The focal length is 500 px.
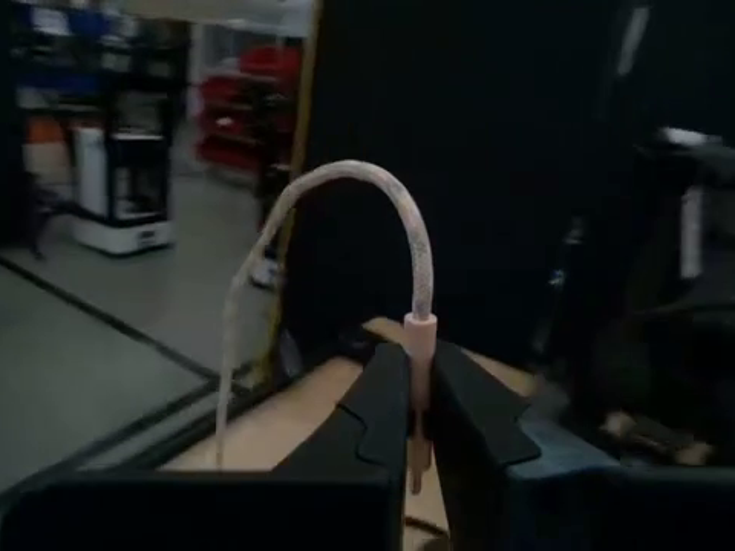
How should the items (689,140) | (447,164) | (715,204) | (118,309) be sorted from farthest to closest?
(118,309), (447,164), (689,140), (715,204)

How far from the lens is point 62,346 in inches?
88.99

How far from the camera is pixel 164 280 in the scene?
3.083 metres

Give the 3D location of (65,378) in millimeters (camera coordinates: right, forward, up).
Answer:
(-1269, 2058, -434)

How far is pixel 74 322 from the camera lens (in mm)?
2474

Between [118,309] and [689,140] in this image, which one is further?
[118,309]

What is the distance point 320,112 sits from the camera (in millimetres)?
1467

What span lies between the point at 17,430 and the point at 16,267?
1.570 metres

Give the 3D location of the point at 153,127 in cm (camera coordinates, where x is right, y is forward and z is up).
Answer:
(-138.9, 321.6, 96.0)

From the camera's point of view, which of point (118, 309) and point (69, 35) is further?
point (69, 35)

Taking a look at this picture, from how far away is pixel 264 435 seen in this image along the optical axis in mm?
603

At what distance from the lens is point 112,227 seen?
10.618ft

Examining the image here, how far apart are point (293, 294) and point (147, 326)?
1274 millimetres

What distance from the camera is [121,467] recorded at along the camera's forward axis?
19.54 inches

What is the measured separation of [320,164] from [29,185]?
2483 mm

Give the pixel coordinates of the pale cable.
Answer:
[334,176]

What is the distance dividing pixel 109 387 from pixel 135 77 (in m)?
1.870

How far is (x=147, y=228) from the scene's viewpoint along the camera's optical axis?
342.8 cm
